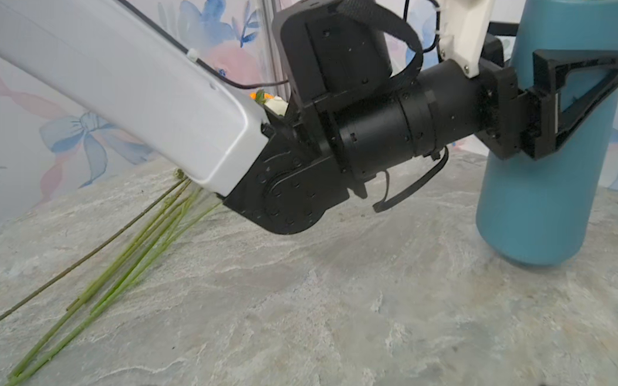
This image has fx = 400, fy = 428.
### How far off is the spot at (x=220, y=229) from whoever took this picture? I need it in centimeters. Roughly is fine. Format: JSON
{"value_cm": 51}

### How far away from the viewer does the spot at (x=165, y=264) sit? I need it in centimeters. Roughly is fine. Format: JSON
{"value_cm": 47}

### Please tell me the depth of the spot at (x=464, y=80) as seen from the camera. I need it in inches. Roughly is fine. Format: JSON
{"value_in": 10}

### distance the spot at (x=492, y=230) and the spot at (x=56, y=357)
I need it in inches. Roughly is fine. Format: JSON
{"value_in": 16}

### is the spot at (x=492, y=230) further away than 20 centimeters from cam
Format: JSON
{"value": true}

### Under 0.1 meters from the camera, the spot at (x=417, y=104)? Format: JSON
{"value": false}

